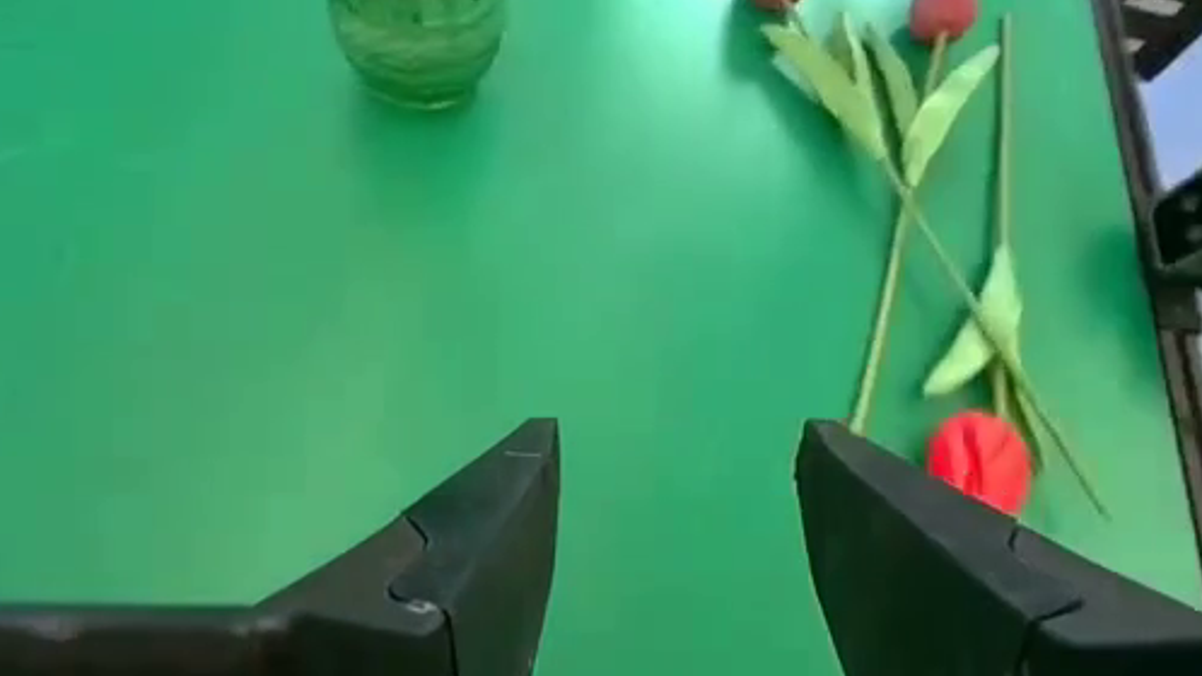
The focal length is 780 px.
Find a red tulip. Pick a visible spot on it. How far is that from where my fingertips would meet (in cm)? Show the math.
Where the fingertips would meet: pixel (656, 456), depth ≈ 11.0 cm
Red tulip: pixel (976, 455), depth ≈ 29.3 cm
Ahead = object depth - fingertip depth = 29.3 - 11.0 = 18.3 cm
Right of the fingertips ≈ 13.8 cm
Down from the fingertips ≈ 3.2 cm
Straight-line distance = sqrt(ahead^2 + right^2 + down^2) = sqrt(18.3^2 + 13.8^2 + 3.2^2) = 23.1 cm
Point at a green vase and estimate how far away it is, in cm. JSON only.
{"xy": [418, 10], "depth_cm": 30.4}
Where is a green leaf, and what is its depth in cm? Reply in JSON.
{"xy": [940, 109], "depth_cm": 39.0}
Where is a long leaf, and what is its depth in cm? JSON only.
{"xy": [836, 92], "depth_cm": 38.4}
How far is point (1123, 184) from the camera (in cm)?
40.7
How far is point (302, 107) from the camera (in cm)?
34.7
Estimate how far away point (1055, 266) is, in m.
0.37
